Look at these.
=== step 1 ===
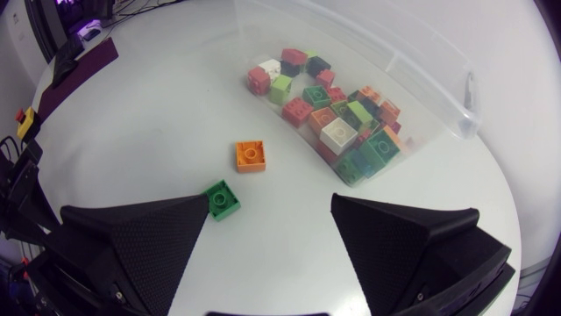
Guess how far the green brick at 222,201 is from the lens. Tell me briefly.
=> Estimated at 20.5 centimeters.
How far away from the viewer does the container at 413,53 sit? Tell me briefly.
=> 19.7 centimeters.
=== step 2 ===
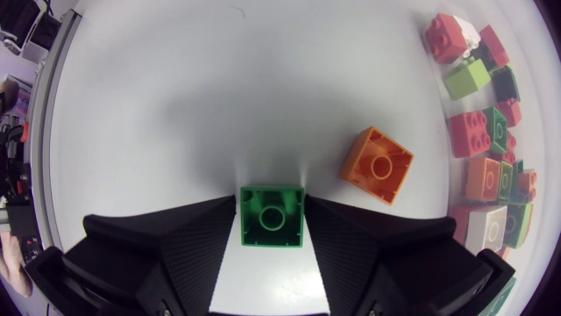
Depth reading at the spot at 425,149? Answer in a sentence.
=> The depth is 11.1 centimeters.
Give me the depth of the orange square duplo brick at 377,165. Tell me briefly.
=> Looks like 10.1 centimeters.
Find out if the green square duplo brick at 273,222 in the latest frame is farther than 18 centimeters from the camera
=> nope
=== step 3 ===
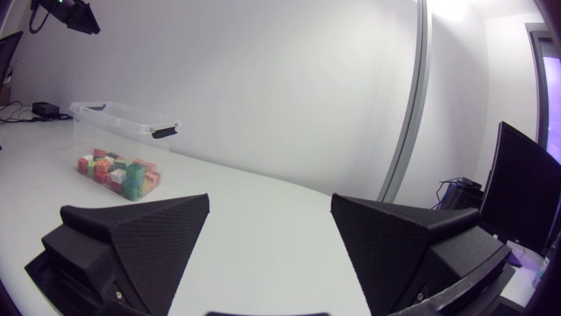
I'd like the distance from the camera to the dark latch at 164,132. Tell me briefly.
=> Somewhere near 38.0 centimeters.
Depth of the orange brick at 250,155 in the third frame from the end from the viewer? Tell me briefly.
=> About 23.5 centimeters from the camera.
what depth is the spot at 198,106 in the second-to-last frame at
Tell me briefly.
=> 12.6 centimeters from the camera.
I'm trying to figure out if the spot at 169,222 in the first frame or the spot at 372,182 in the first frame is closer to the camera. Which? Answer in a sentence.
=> The spot at 169,222 in the first frame is closer.
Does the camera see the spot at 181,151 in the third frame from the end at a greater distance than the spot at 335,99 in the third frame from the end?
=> yep
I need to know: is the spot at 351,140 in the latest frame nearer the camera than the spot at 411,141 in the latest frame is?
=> nope
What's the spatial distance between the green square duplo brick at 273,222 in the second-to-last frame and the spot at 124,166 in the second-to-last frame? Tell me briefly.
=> Best guess: 12.5 centimeters.
